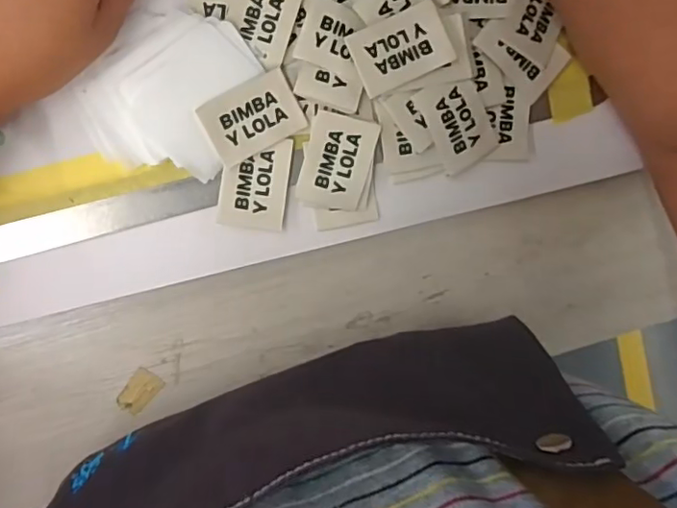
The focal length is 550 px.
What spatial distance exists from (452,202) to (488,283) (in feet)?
0.209

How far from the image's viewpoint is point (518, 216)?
1.127ft

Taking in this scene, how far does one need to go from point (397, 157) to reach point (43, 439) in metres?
0.254

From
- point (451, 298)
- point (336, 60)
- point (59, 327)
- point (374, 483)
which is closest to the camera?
point (374, 483)

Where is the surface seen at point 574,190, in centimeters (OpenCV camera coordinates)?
(13.6, -4.0, 34.5)

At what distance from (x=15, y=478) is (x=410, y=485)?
8.95 inches

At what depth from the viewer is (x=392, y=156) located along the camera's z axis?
0.297 meters

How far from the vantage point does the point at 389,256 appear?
0.329 metres

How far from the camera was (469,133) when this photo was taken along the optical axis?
0.298 meters

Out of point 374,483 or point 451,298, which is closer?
point 374,483

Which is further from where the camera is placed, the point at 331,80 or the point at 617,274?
the point at 617,274

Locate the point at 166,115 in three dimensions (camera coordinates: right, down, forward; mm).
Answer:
(-85, -69, 260)

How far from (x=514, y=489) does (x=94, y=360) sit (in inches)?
8.49

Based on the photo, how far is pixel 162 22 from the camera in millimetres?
252

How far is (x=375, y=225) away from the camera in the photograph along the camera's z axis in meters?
0.309

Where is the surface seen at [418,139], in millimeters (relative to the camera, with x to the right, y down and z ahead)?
(41, -61, 293)

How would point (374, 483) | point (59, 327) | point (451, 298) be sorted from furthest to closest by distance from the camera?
point (451, 298) > point (59, 327) > point (374, 483)

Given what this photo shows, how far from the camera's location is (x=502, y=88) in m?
0.300

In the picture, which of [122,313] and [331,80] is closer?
[331,80]

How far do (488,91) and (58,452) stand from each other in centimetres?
31.1

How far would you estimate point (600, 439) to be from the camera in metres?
0.227

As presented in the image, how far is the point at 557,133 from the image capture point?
1.060 ft

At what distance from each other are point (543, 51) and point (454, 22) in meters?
0.054
